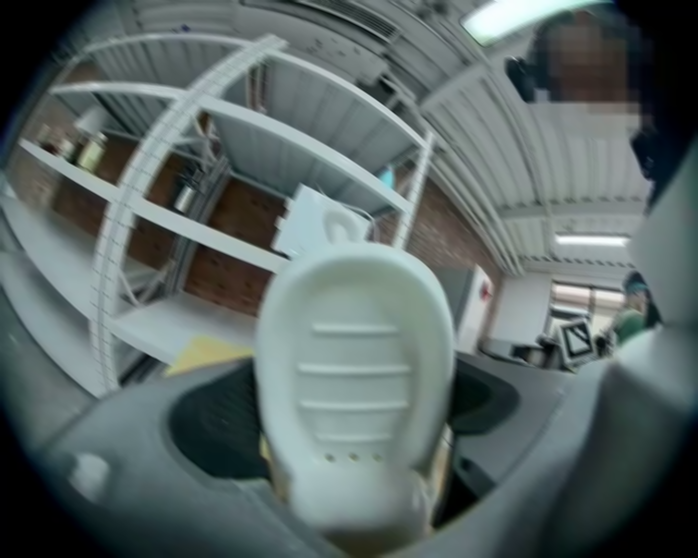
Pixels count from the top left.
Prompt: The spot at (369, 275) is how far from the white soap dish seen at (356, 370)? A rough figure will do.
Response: It comes to 48 millimeters.

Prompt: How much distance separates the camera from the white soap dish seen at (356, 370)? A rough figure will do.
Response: Maybe 75 millimeters.

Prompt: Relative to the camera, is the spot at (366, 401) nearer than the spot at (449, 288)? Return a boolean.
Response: True

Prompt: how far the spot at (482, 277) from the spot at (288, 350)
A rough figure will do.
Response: Straight line: 1517 millimeters.

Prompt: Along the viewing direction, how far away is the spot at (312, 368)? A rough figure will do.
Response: Roughly 75 millimeters.

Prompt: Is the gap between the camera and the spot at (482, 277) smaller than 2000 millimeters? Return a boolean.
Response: True

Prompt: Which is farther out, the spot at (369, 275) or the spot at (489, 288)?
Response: The spot at (489, 288), by depth.

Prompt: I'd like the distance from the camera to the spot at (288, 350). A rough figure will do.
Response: It's 75 millimeters away.

